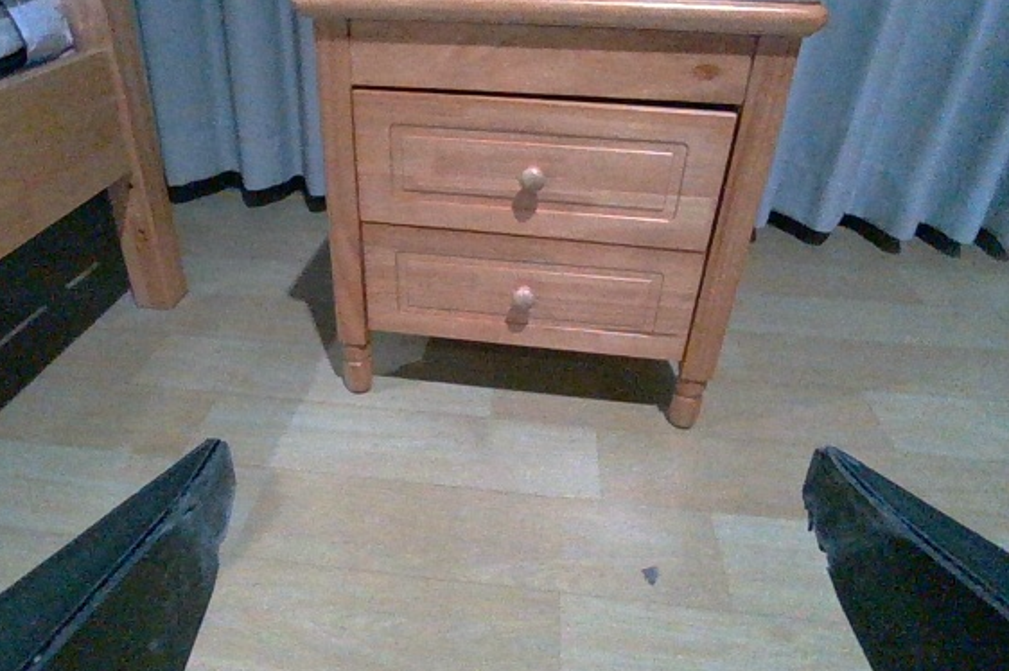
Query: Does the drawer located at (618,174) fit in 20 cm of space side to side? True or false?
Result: True
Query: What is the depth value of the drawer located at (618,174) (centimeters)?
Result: 69.6 cm
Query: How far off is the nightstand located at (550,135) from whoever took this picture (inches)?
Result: 27.1 in
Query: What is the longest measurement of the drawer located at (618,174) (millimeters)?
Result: 360 mm
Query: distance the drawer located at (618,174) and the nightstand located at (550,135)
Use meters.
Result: 0.077 m
